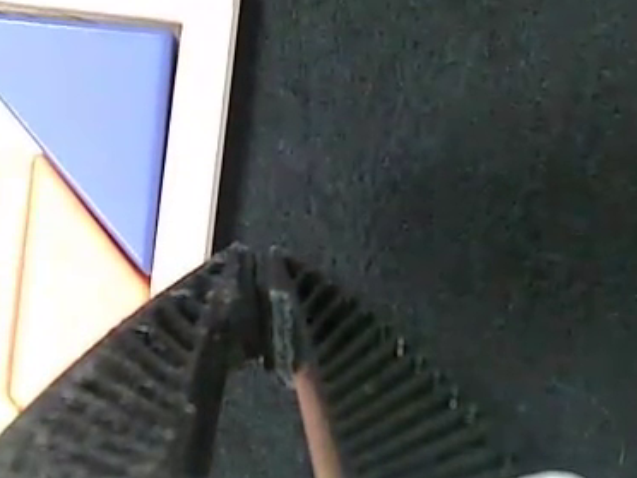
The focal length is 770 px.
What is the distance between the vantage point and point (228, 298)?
118mm

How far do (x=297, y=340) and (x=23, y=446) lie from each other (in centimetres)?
3.9

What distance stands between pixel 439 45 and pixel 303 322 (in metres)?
0.073

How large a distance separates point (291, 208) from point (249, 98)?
0.024 metres

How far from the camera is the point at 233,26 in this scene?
0.155 metres

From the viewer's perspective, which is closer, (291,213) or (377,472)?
(377,472)

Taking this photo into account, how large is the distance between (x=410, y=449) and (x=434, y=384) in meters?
0.012

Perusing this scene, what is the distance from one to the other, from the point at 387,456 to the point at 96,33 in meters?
0.105

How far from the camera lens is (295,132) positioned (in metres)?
0.159

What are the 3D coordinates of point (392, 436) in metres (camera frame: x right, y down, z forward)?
(0.009, 0.023, 0.092)

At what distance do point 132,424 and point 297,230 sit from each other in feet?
0.242

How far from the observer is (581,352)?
6.43 inches

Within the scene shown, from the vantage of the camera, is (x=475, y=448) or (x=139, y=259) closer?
(x=475, y=448)

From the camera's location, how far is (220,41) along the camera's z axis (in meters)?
0.153

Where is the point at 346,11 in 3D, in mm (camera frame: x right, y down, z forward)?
(6, -47, 156)

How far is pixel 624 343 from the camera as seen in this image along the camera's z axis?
16.3 cm

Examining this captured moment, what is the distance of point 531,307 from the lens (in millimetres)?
162

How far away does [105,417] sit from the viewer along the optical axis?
95 millimetres

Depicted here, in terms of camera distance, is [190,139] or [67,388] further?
[190,139]

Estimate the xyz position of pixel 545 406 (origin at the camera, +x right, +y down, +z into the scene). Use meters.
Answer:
(0.048, 0.035, 0.165)

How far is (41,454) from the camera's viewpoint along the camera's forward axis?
0.292 ft
